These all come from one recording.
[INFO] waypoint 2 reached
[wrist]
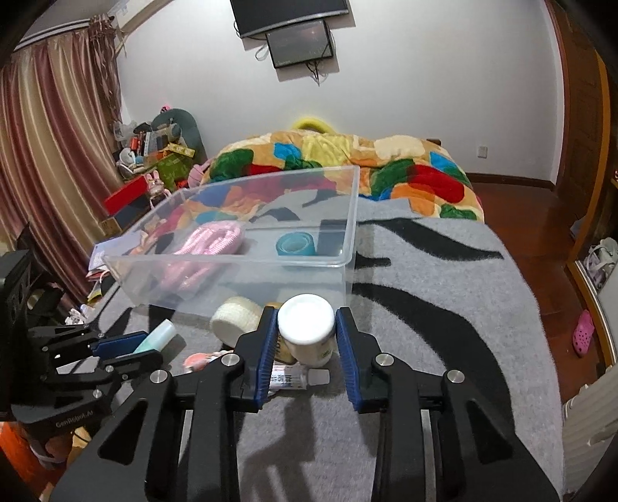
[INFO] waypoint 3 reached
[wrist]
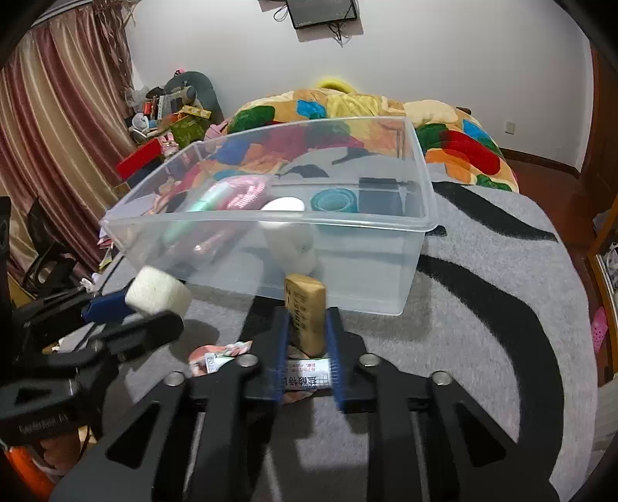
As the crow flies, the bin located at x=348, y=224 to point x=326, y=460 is 10.8 centimetres.
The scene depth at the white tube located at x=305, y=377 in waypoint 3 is 10.2 centimetres.
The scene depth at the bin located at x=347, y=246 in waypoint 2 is 13.0 centimetres.
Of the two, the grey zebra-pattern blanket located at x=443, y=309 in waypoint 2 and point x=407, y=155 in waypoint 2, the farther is point x=407, y=155 in waypoint 2.
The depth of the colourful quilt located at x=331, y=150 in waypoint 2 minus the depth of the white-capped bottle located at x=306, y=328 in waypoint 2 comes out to 65.0 centimetres.
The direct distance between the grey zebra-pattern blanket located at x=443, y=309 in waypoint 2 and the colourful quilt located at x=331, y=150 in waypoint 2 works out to 72.7 centimetres.
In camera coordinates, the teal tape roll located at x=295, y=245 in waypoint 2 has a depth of 23.9 centimetres.
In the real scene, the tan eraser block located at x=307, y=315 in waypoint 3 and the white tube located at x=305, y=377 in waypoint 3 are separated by 3.0 centimetres, point to point.
